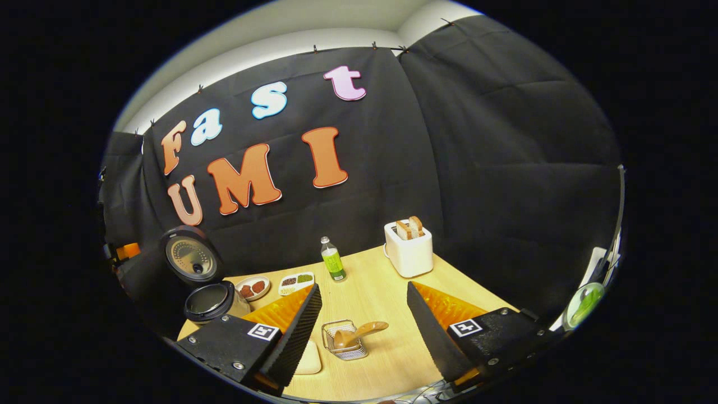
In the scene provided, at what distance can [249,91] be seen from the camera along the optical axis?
64.6 cm

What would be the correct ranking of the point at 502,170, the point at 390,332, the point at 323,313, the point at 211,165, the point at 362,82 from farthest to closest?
the point at 362,82 → the point at 211,165 → the point at 502,170 → the point at 323,313 → the point at 390,332

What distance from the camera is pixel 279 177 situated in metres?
0.79

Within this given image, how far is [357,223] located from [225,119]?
99.9 cm

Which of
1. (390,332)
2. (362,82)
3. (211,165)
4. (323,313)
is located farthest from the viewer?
(362,82)

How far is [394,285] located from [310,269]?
0.43 meters

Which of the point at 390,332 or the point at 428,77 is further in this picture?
the point at 428,77

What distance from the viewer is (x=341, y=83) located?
75.8cm

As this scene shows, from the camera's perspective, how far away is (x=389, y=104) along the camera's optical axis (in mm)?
829

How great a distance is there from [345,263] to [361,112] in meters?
0.85

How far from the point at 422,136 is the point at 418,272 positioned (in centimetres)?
80.4

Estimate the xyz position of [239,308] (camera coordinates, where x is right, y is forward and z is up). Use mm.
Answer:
(-365, 360, -352)

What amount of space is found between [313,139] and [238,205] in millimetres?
542

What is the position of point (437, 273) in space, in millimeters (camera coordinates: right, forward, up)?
(263, 529, -259)

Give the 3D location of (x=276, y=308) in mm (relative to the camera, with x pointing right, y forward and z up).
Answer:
(-59, 96, -82)

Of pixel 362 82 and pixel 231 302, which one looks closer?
pixel 231 302

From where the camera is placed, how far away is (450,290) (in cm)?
42.7

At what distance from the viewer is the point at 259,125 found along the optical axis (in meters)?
0.71

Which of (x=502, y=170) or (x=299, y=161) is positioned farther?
(x=299, y=161)

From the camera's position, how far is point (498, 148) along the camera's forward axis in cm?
54.1

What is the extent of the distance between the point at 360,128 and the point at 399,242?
2.153 ft

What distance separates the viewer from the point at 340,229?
90.9 centimetres

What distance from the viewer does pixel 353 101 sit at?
79.4cm
